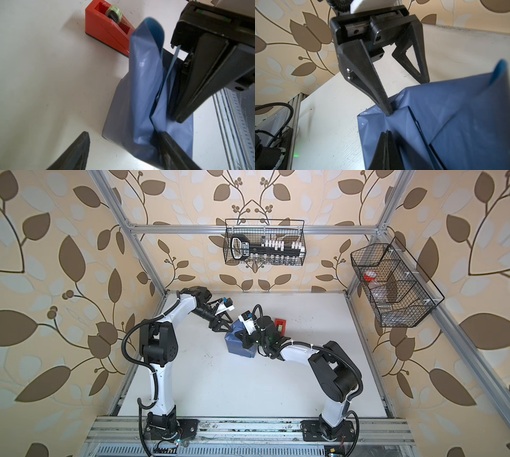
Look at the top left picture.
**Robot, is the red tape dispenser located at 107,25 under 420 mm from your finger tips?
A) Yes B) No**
A

